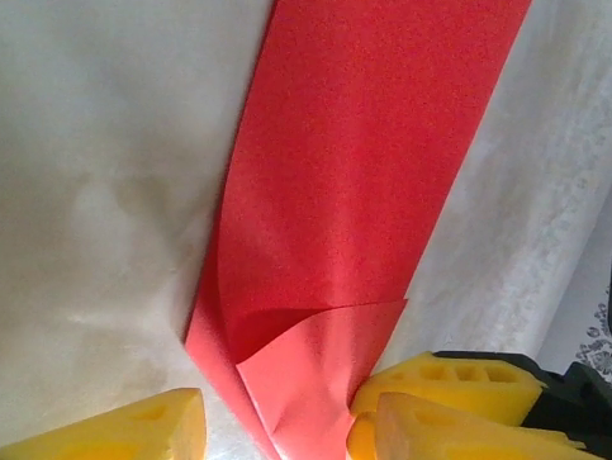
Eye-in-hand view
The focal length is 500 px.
What's the length of the vector from the spot at x=80, y=427 to the spot at x=370, y=47, in inches? Tell me briefly.
=> It comes to 3.5 inches.
The spot at x=575, y=32 is how far from the camera, in inches? Tell me briefly.
=> The camera is 9.2 inches from the spot at x=575, y=32.
Which lies at the greater depth: the spot at x=80, y=427 or the spot at x=276, y=371? Tell me briefly.
=> The spot at x=276, y=371 is farther.
Can you tell how far the spot at x=370, y=47 is from the camera, in inches? Tell me briefly.
=> Depth: 4.2 inches.
How far is the spot at x=264, y=3 from where the picture was taken, in inches? Tell me briefly.
=> 3.2 inches or so.
Is the spot at x=364, y=80 further away from the camera than the spot at x=564, y=236? Reply YES or NO.
=> NO
